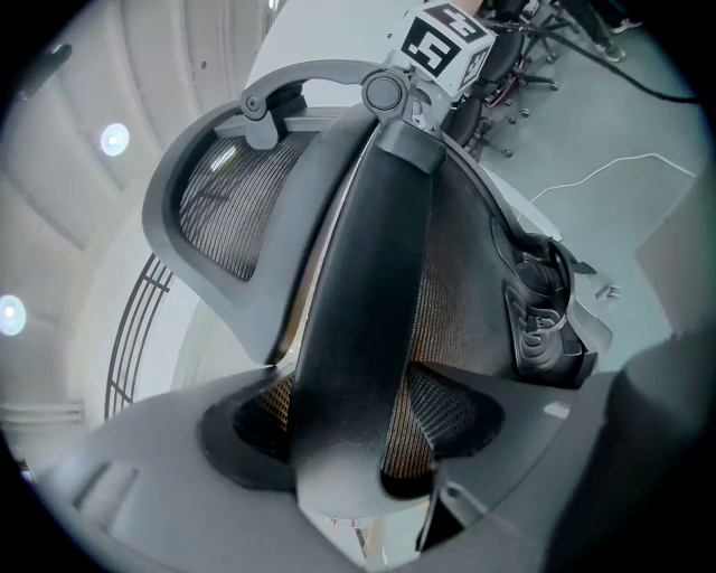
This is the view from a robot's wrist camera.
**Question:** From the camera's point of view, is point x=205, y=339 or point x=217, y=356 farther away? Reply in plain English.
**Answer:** Between point x=217, y=356 and point x=205, y=339, the greater distance from the camera belongs to point x=217, y=356.

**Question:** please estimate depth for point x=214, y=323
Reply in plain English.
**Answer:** The estimated depth of point x=214, y=323 from the camera is 1.81 m.

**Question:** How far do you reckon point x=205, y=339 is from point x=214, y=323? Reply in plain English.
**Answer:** Measured in 3D, the distance from point x=205, y=339 to point x=214, y=323 is 0.24 m.

